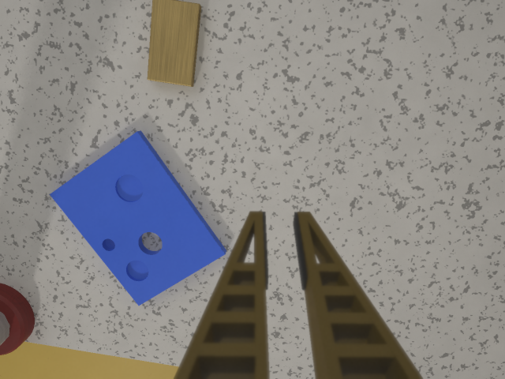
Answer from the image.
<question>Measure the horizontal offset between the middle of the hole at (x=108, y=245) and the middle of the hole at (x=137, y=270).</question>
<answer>about 4.3cm</answer>
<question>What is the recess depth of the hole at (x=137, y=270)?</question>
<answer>about 0.4cm</answer>
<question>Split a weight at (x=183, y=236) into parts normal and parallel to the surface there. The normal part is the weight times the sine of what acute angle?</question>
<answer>about 90 degrees</answer>
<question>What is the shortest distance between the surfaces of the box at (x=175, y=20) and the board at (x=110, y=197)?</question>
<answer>about 5.2cm</answer>
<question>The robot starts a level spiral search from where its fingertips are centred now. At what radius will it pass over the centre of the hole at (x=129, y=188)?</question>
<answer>about 16.0cm</answer>
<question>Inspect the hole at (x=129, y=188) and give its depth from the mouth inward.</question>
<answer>about 0.4cm</answer>
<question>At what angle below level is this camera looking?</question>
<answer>about 76 degrees</answer>
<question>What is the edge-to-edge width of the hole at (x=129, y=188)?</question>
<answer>about 3.0cm</answer>
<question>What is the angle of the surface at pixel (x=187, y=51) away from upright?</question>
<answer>about 90 degrees</answer>
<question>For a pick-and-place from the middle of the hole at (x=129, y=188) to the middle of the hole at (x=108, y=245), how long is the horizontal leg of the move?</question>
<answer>about 7.2cm</answer>
